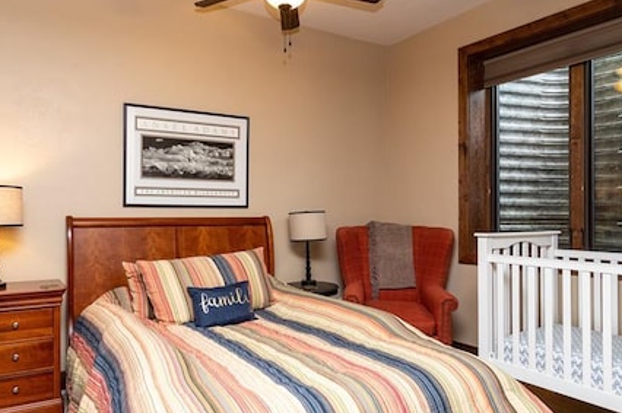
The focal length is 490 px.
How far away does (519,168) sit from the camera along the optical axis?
4.28 metres

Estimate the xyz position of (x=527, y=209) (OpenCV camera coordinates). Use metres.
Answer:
(1.73, 0.03, 4.20)

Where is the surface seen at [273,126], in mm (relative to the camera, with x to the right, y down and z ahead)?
(-329, -679, 4166)

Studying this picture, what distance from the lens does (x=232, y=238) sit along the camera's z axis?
3.76m

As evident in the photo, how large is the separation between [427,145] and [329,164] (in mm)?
880

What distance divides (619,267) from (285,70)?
2823mm

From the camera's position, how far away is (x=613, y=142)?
3684 mm

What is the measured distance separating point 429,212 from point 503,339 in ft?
5.21

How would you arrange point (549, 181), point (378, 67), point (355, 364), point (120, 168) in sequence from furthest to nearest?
point (378, 67), point (549, 181), point (120, 168), point (355, 364)

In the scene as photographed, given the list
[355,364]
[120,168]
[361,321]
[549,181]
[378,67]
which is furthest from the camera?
[378,67]

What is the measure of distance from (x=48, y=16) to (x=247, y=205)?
1.95 meters

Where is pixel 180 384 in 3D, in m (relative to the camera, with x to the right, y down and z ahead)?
(-0.46, 0.63, 1.66)

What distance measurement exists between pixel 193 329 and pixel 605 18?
3.34 m

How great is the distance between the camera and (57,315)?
8.94ft

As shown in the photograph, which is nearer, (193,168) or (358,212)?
(193,168)

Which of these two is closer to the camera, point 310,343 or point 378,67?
point 310,343

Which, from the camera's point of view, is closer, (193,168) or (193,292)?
(193,292)

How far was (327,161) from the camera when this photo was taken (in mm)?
4506

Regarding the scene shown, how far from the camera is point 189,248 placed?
3541 millimetres

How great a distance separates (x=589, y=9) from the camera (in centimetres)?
352

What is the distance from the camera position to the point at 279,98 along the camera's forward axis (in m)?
4.21

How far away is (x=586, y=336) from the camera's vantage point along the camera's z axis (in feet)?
8.58

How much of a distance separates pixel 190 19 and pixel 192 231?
1.63m
